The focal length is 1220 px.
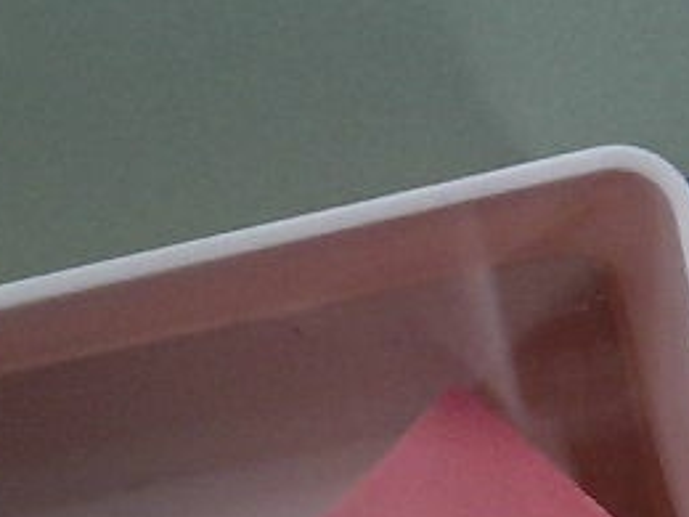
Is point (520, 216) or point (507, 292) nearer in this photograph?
point (520, 216)

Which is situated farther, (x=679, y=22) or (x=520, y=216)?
(x=679, y=22)

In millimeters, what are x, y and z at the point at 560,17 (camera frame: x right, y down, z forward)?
(55, -61, 315)

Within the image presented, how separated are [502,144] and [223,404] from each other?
3.87 inches

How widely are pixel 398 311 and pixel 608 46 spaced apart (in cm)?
8.5

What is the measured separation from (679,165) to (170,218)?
132 mm

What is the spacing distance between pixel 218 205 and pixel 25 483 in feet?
0.293

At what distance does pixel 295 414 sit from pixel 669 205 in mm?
137

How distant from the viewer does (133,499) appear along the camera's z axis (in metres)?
0.323

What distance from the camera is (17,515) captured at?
328mm

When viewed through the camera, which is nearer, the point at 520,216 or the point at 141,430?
the point at 520,216

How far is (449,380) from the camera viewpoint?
1.024 ft

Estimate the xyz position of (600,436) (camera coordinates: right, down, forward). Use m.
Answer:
(0.065, 0.045, 0.307)

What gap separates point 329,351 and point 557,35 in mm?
99

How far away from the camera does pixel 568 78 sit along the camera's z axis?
31.3 centimetres

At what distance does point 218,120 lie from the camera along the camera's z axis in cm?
32.7

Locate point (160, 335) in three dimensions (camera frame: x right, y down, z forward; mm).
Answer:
(-47, 20, 318)

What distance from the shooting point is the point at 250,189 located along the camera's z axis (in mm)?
325

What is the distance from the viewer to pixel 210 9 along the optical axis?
12.96 inches

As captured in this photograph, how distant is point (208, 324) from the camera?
317mm

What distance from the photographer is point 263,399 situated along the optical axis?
1.048ft
